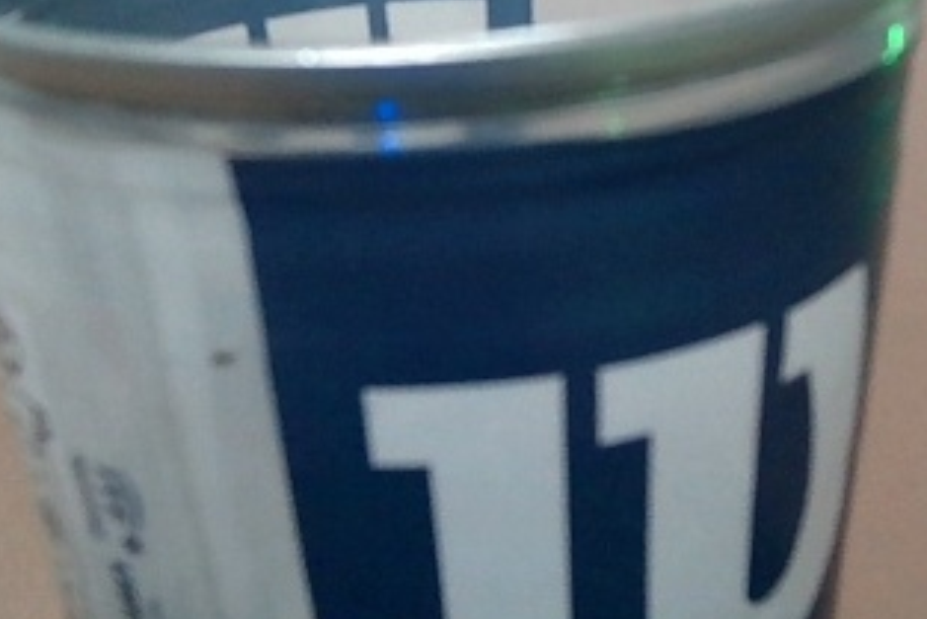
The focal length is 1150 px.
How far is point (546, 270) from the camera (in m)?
0.062
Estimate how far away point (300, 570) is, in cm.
6.9
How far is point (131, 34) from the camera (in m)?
0.106
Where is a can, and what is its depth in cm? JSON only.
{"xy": [419, 173], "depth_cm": 5.8}
